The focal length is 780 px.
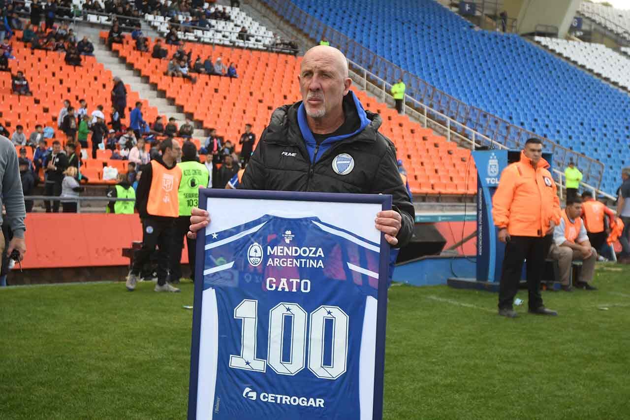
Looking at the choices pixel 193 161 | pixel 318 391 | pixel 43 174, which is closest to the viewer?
pixel 318 391

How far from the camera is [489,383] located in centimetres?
611

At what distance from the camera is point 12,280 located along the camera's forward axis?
11539mm

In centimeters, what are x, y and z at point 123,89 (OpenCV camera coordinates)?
(-492, -309, 2006)

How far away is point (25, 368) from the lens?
6.14 meters

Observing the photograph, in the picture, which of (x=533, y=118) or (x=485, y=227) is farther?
(x=533, y=118)

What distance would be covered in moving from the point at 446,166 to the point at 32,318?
17.4m

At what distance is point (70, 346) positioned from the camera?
6.98 m

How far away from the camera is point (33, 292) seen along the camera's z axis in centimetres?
1006

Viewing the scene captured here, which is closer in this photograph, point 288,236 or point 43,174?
point 288,236

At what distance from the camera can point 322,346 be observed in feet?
10.4

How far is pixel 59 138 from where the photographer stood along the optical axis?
17969 millimetres

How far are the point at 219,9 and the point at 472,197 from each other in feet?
45.8

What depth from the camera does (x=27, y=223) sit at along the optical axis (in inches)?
451

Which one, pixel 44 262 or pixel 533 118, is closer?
pixel 44 262

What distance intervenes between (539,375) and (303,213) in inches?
157

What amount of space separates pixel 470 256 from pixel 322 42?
1791 centimetres

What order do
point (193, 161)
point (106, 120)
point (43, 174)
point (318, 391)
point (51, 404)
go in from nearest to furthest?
1. point (318, 391)
2. point (51, 404)
3. point (193, 161)
4. point (43, 174)
5. point (106, 120)

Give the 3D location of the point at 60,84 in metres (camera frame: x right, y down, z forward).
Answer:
(-6.80, -3.34, 20.92)

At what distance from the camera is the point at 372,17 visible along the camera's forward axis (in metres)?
35.3

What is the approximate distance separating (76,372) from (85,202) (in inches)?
396

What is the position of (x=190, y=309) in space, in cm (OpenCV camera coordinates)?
(-146, 117, 917)

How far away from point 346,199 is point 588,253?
10299 millimetres
